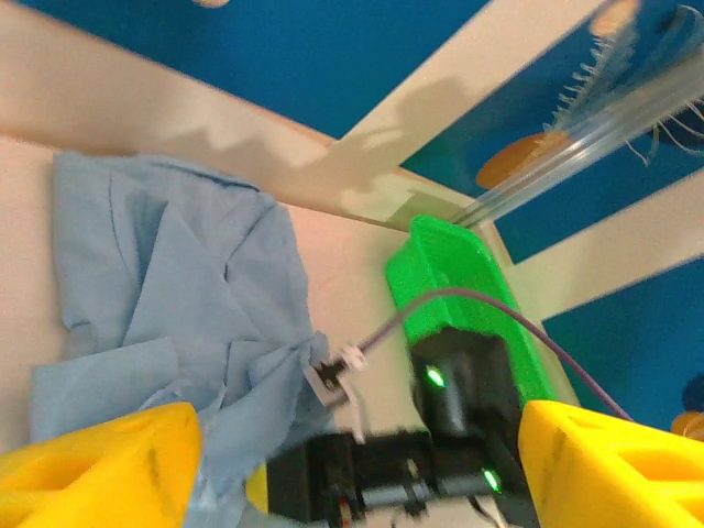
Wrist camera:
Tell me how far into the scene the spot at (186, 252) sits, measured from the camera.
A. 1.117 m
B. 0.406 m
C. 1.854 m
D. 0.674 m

B

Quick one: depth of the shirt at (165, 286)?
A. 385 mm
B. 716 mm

A

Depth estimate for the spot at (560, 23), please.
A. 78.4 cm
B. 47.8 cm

B

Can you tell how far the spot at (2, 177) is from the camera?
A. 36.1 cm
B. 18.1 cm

A

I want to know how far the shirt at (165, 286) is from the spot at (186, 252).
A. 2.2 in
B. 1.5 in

B

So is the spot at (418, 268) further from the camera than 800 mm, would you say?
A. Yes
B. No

B

